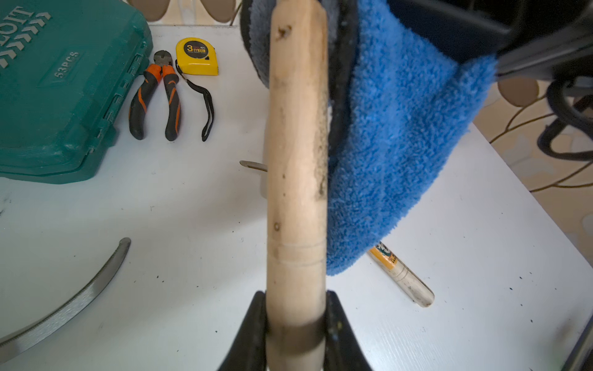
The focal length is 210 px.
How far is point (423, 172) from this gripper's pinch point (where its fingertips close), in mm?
81

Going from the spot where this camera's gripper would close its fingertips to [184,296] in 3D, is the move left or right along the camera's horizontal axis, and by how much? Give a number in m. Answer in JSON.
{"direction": "left", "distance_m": 0.113}

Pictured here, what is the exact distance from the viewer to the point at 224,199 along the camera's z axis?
0.857 feet

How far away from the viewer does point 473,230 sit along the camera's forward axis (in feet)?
1.145

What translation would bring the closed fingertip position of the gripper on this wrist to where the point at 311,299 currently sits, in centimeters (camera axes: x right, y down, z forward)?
(0.5, -1.5, -2.7)

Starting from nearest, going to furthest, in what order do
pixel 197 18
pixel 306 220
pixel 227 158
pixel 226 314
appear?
pixel 306 220, pixel 226 314, pixel 227 158, pixel 197 18

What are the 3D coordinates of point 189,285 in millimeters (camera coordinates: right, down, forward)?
(-111, 98, 215)

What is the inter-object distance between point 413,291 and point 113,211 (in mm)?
364

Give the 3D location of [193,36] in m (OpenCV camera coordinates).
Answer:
(-0.184, -0.249, 0.372)

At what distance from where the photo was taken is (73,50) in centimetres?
23.1

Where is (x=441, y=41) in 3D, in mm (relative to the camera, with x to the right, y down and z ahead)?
(59, -54, 84)

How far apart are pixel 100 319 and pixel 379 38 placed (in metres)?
0.288

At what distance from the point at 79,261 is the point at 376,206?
275mm

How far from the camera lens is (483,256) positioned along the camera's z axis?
13.06 inches

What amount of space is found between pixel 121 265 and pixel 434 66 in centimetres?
28.9

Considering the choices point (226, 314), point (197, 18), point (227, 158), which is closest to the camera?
point (226, 314)

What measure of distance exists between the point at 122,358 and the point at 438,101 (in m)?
0.291

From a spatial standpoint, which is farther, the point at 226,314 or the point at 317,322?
the point at 226,314

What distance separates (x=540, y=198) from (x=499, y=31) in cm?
63.5

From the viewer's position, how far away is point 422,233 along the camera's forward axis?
1.045 feet

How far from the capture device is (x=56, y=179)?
0.695 ft

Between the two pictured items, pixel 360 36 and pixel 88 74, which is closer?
pixel 360 36

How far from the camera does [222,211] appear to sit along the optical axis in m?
0.255

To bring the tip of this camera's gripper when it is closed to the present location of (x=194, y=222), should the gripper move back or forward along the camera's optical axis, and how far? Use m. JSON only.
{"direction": "forward", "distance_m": 0.147}

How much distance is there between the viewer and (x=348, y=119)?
85mm

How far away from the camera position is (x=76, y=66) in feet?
0.732
